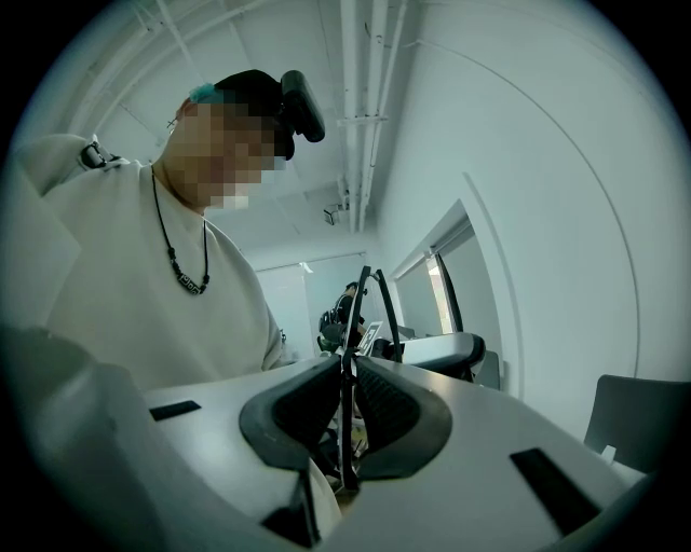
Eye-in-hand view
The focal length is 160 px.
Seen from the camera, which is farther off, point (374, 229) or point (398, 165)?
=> Point (374, 229)
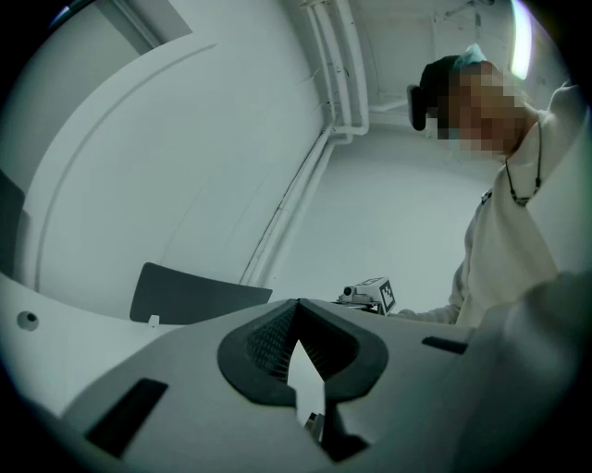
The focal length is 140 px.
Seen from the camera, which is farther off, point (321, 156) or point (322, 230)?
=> Point (321, 156)
